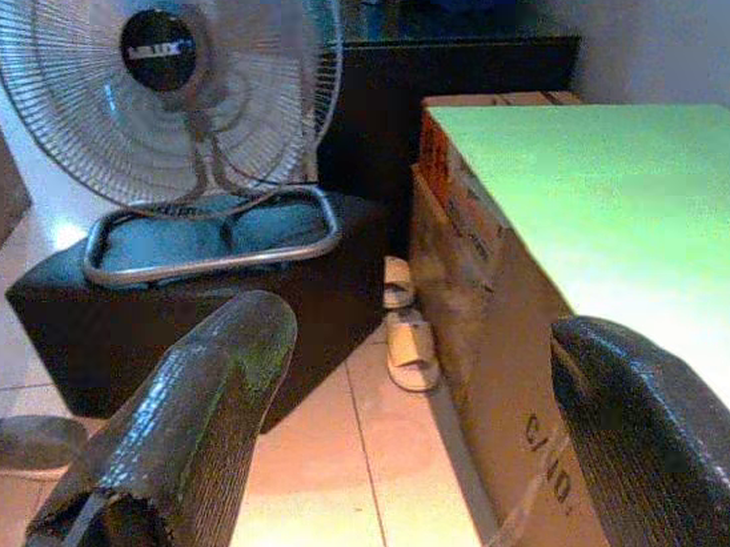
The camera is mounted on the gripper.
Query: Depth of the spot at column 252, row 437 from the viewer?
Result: approximately 8.4 cm
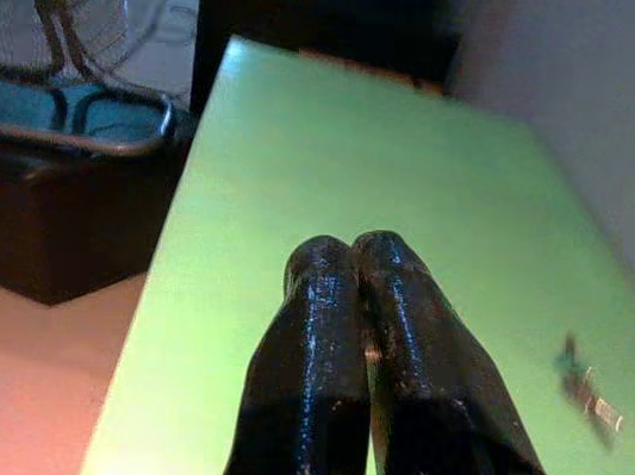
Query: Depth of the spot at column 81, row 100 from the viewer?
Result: approximately 82.5 cm
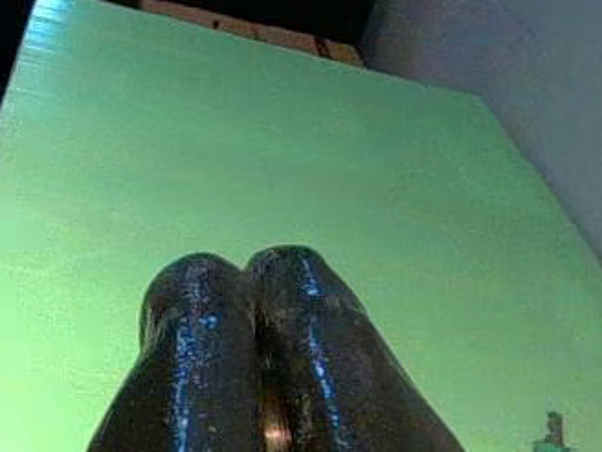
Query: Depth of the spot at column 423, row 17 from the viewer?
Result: approximately 90.9 cm
